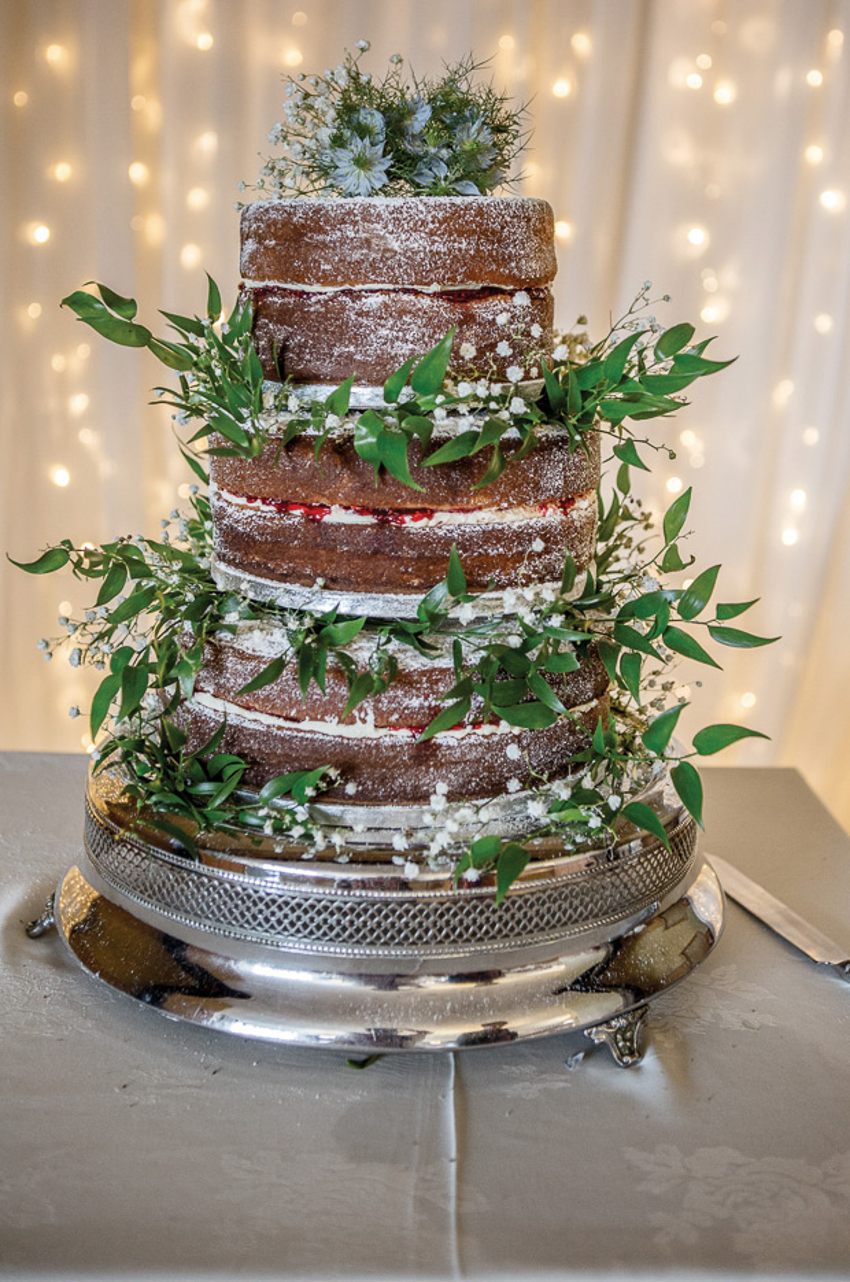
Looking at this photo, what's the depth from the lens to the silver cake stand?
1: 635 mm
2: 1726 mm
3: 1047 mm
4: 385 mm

3

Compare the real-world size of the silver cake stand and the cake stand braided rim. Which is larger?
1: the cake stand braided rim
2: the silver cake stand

2

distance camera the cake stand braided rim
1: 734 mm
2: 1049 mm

2

